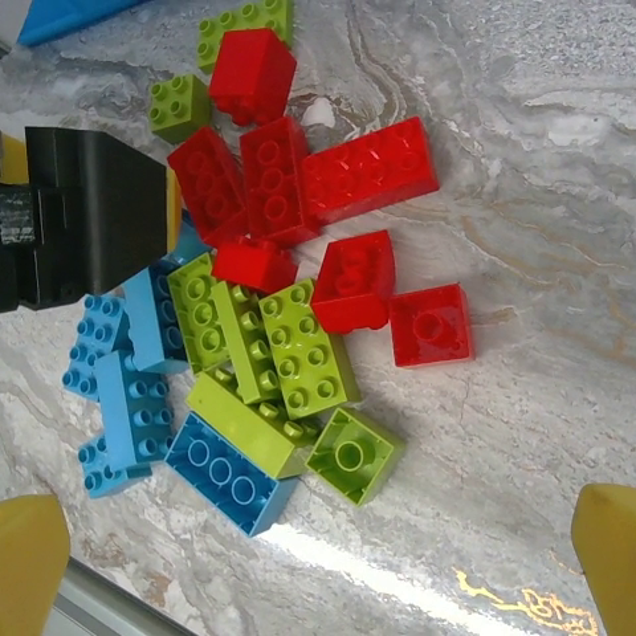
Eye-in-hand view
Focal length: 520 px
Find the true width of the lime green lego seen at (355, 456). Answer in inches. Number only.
1.3
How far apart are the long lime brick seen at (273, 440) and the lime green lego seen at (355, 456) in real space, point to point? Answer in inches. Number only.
1.5
